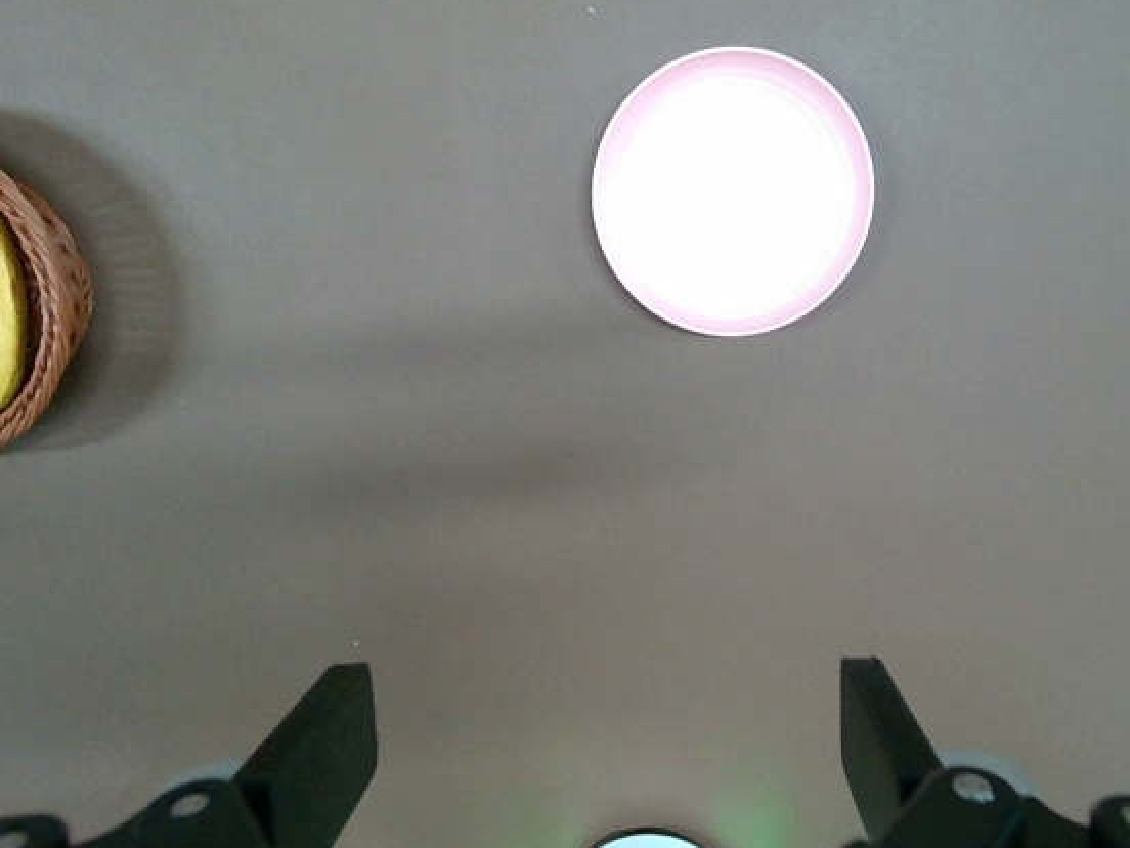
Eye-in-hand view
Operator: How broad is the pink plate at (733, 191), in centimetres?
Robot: 19.8 cm
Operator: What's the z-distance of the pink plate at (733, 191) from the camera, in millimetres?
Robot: 566 mm
